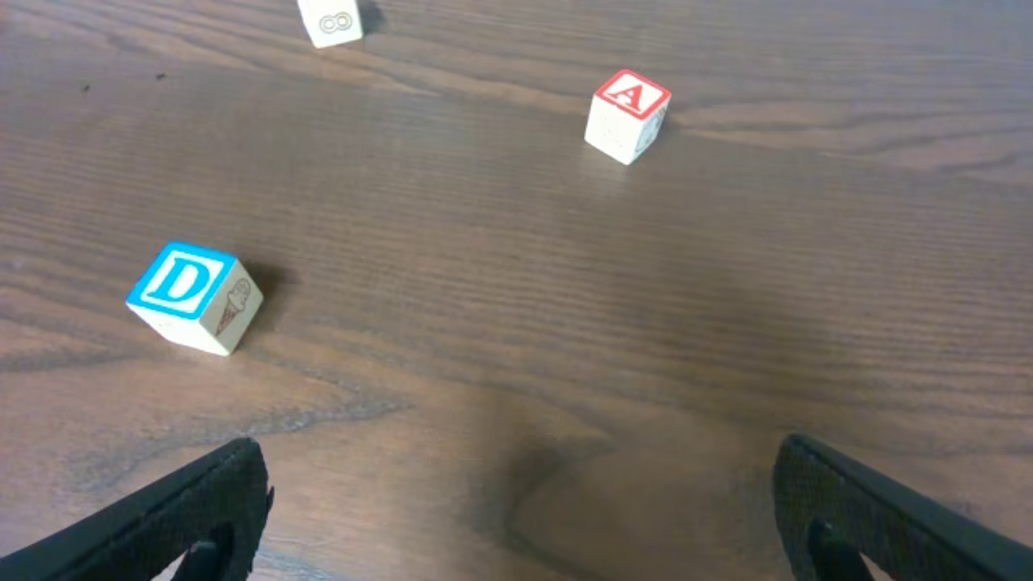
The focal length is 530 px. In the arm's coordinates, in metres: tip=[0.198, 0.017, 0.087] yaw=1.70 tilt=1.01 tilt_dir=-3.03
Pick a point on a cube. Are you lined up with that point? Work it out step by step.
Cube: pixel (196, 297)
Spot straight below the gripper: (501, 551)
Gap right in the image ≈ -0.115 m
Gap up in the image ≈ 0.077 m
Image right, in the arm's axes = (cos(yaw), sin(yaw)) = (cos(1.70), sin(1.70)) = (-0.129, 0.992)
Image up, in the arm's axes = (-sin(yaw), cos(yaw)) = (-0.992, -0.129)
Move = gap right * image right + gap up * image up = -0.115 * (-0.129, 0.992) + 0.077 * (-0.992, -0.129) = (-0.062, -0.124) m
Goal = tip + move = (0.198, 0.017) + (-0.062, -0.124) = (0.136, -0.107) m
Distance to move = sqrt((-0.062)^2 + (-0.124)^2) = 0.139 m
Lined up (within 0.02 m)? 0.139 >= 0.02, so no
